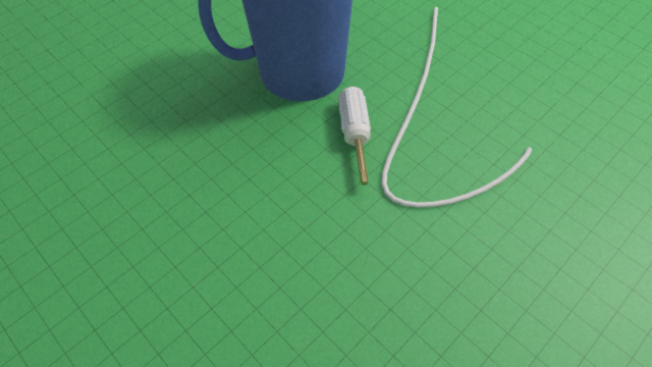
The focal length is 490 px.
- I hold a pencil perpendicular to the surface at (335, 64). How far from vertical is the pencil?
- Roughly 86°.
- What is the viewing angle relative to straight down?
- Roughly 34°.
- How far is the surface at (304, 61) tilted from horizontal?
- Roughly 86°.
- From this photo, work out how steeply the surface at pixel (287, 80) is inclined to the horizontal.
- Roughly 86°.
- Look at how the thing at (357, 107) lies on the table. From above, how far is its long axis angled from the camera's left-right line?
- Roughly 85°.
